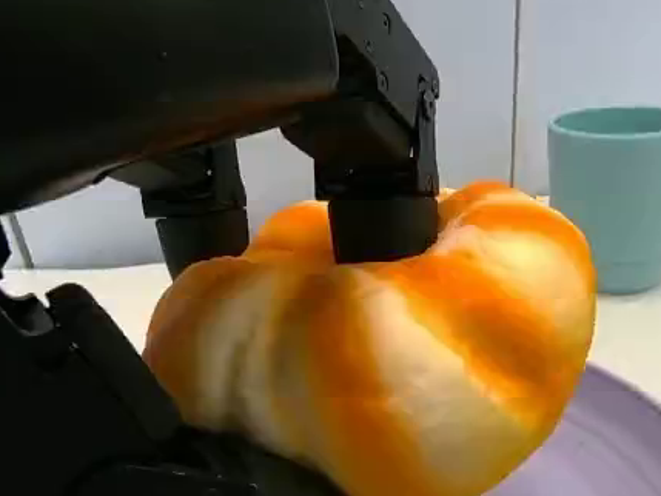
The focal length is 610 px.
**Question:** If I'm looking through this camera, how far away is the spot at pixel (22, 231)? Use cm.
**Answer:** 47.2 cm.

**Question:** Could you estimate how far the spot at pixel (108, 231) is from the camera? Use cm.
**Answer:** 47.7 cm.

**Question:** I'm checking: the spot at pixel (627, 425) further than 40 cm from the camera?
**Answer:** Nope.

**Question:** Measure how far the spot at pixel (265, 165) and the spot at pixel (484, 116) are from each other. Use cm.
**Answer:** 17.2 cm.

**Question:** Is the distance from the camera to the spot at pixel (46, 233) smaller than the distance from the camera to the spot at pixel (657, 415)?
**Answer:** Nope.

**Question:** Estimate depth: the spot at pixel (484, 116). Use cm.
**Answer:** 46.4 cm.

